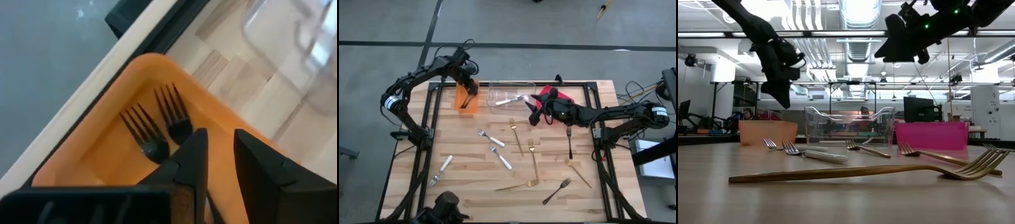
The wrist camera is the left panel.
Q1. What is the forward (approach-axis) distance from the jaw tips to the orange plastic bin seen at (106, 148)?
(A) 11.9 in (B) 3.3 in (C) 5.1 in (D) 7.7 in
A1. (B) 3.3 in

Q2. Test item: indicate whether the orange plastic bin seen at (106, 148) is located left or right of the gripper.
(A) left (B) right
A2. (A) left

